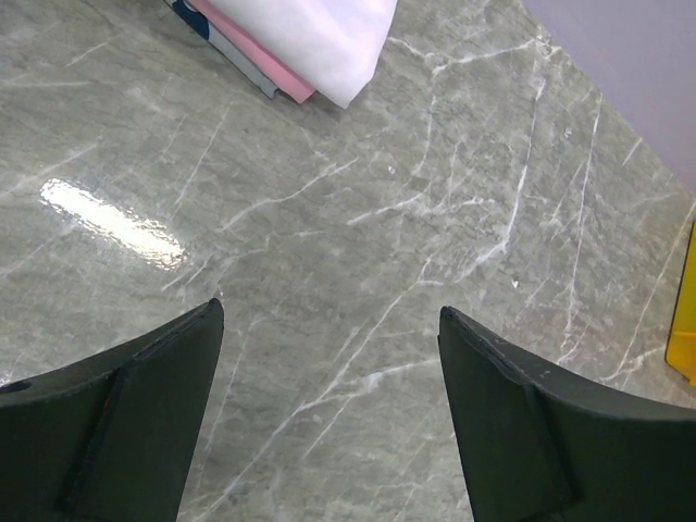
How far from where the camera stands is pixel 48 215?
0.845ft

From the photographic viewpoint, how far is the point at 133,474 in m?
0.090

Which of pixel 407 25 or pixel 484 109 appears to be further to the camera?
pixel 484 109

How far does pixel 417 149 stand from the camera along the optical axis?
0.388m

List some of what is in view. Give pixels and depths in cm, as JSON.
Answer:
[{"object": "white t-shirt", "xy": [326, 33], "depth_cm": 26.6}]

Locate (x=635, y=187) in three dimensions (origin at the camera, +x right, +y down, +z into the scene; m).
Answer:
(0.373, -0.098, 0.543)

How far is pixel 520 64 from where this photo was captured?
46.0 cm

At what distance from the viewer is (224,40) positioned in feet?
0.963

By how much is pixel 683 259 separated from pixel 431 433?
47.3 centimetres

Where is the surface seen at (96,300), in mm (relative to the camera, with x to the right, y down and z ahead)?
(-158, 23, 266)

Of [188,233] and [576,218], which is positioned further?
[576,218]

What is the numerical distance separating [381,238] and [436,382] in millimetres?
138

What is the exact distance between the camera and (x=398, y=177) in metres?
0.377

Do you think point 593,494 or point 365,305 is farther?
point 365,305

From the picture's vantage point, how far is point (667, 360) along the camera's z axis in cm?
54.5

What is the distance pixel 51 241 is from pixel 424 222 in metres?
0.283

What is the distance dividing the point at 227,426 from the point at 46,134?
0.222 meters

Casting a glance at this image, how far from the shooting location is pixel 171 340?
0.108 meters
